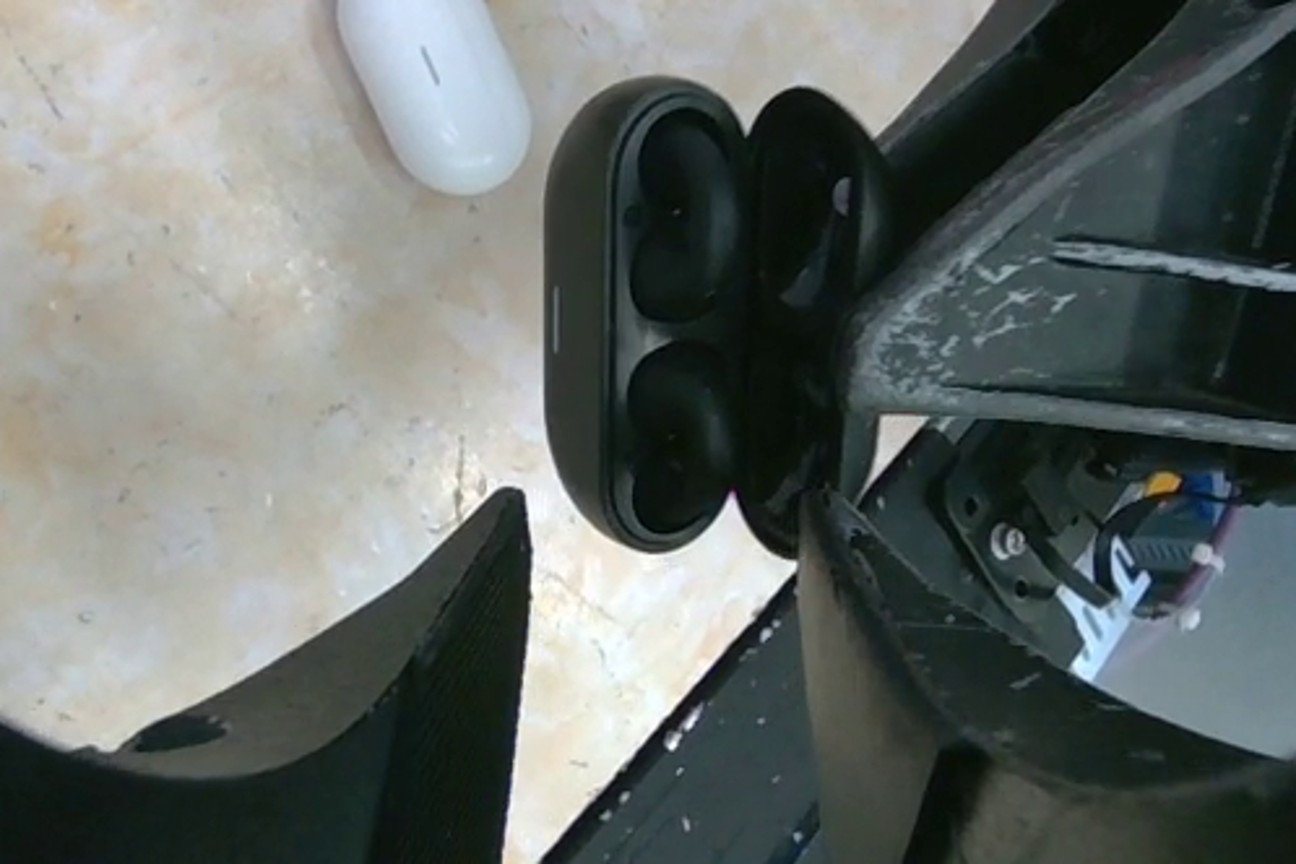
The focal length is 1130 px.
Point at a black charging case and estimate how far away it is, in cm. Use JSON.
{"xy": [714, 243], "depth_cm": 14.8}
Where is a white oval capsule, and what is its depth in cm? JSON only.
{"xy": [422, 42], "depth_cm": 28.7}
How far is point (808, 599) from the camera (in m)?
0.141
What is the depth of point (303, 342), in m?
0.290
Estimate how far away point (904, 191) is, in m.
0.170
